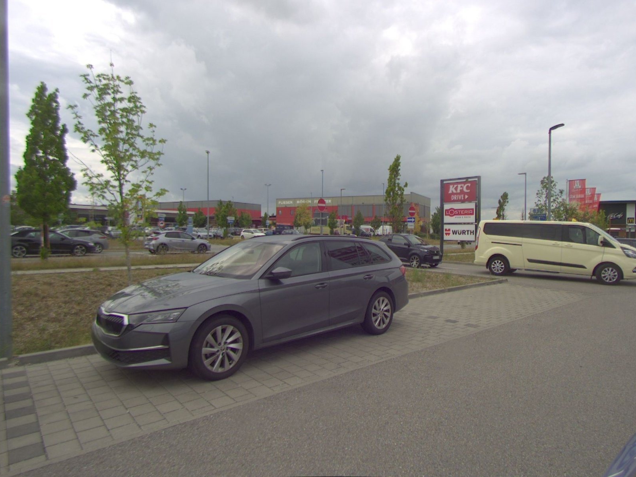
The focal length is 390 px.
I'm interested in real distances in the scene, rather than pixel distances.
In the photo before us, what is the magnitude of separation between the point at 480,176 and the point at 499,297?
13.1 meters

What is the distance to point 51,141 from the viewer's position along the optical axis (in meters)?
15.4

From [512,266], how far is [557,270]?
144cm

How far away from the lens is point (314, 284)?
496cm

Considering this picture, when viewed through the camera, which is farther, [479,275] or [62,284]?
[479,275]

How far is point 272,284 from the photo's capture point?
458 cm

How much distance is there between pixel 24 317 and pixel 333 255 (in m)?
9.06

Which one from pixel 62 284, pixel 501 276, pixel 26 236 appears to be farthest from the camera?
pixel 26 236

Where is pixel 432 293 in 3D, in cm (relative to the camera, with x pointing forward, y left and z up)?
(962, -284, -131)

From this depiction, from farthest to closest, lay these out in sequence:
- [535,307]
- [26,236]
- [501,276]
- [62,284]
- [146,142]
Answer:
1. [26,236]
2. [501,276]
3. [62,284]
4. [146,142]
5. [535,307]

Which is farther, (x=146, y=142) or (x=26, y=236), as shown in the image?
(x=26, y=236)

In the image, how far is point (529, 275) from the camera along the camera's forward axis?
45.5ft

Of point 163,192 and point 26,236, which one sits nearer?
point 163,192

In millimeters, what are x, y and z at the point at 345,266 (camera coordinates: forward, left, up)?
(5435, -385, -380)

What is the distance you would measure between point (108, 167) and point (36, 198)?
781 centimetres

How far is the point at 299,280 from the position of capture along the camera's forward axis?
4780 mm

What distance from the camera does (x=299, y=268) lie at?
18.7 ft

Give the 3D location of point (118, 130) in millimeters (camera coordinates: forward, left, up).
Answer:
(8908, 4394, 2298)

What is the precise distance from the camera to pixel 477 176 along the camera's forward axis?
2083cm

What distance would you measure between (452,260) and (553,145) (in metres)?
6.71

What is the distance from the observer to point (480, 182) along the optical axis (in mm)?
20673

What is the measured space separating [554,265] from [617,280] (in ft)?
5.73

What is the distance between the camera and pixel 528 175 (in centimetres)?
3592
